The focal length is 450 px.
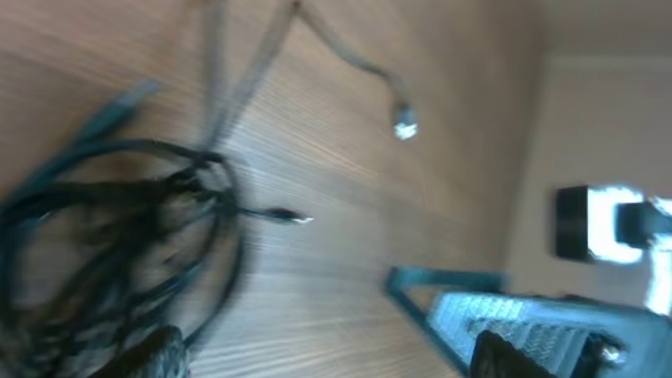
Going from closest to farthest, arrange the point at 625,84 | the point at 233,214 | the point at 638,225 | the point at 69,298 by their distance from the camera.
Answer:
the point at 69,298 < the point at 638,225 < the point at 233,214 < the point at 625,84

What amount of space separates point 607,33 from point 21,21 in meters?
0.905

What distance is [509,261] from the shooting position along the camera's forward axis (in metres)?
0.871

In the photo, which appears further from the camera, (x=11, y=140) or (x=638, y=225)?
(x=638, y=225)

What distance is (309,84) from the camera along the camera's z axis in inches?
11.61

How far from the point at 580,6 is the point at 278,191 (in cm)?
69.9

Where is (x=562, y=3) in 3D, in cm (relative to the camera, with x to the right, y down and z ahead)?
(37.7, -30.9, 74.4)

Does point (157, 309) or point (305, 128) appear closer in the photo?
point (157, 309)

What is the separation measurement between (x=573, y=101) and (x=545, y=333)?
0.858 m

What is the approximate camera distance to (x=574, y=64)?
35.63 inches

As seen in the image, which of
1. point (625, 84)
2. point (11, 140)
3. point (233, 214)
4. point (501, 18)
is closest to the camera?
point (11, 140)

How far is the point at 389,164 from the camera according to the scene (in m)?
0.404

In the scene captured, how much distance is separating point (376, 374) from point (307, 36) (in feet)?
1.114

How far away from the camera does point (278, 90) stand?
0.271 metres

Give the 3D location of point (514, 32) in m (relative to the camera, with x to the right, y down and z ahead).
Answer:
(0.254, -0.224, 0.639)

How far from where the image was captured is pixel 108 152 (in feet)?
0.632

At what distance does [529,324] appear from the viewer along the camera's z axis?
0.547 feet

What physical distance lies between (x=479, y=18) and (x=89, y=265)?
485 millimetres

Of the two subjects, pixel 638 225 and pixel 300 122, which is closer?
pixel 638 225

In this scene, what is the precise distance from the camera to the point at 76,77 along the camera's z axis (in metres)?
0.177

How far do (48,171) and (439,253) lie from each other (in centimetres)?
44.9

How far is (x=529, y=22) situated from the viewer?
698mm

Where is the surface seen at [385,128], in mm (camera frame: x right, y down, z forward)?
(43, -51, 385)
